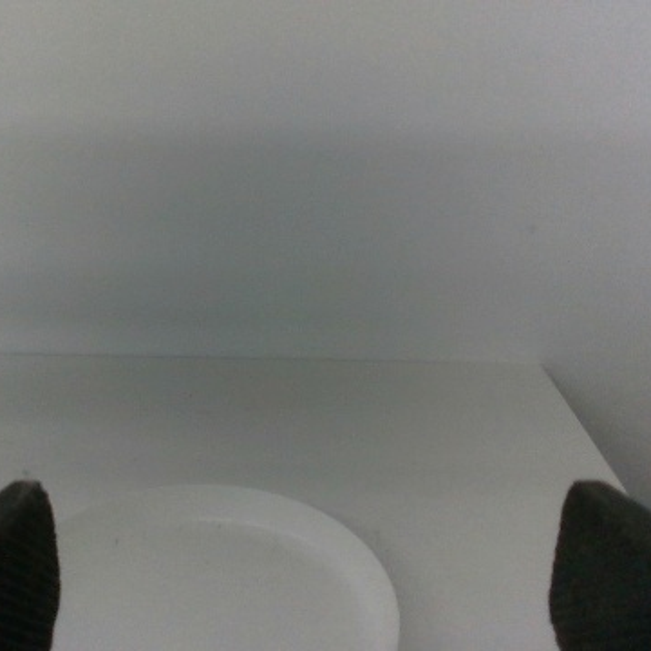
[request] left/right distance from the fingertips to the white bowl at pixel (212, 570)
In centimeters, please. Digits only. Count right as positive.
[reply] -3.2
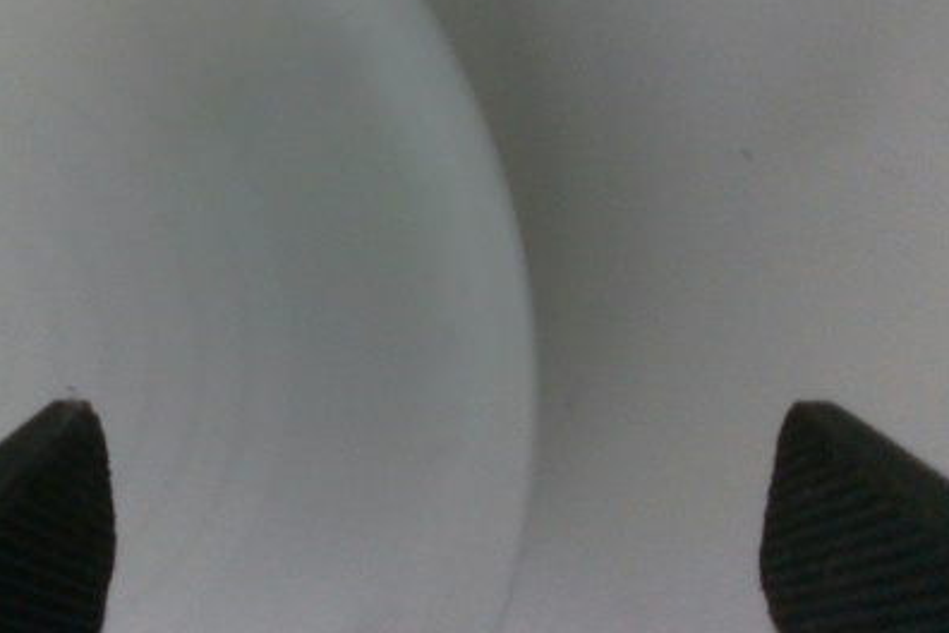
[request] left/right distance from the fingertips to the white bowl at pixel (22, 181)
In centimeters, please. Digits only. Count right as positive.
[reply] -6.0
